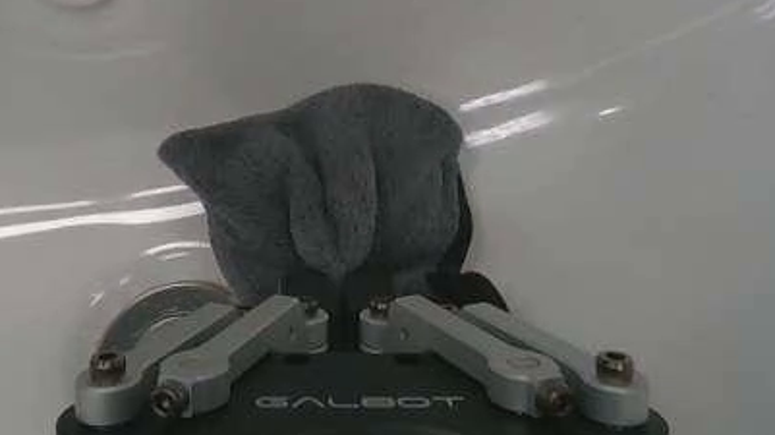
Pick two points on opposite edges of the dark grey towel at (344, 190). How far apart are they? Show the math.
Actual size ~ 7.7 cm
Endpoints: (203, 201), (459, 182)
Size in the image = sqrt((459 - 203)**2 + (201 - 182)**2) = 257 px
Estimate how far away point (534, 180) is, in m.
0.242
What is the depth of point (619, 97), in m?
0.238
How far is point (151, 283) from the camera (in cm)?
26.8
